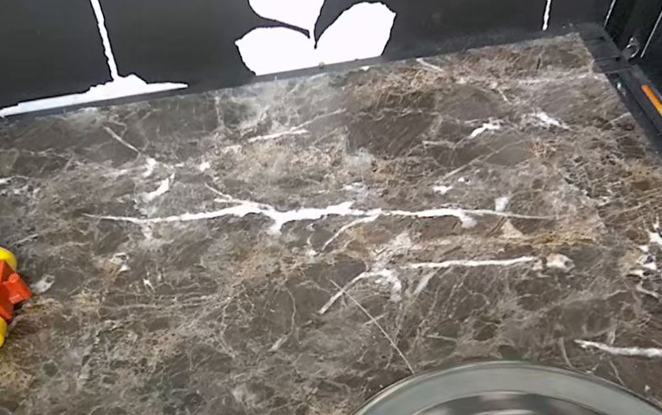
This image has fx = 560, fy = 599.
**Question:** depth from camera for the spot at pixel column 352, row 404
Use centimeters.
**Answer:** 31cm.

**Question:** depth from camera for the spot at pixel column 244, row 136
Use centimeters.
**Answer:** 46cm.

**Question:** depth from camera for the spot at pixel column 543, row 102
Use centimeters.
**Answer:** 48cm.

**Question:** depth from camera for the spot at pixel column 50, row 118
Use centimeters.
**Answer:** 48cm.

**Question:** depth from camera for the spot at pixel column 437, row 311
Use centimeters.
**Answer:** 35cm.

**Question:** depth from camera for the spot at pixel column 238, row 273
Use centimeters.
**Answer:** 37cm.

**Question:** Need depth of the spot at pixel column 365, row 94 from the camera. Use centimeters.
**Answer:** 49cm.

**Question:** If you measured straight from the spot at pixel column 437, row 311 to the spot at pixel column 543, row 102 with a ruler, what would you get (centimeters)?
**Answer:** 21cm.

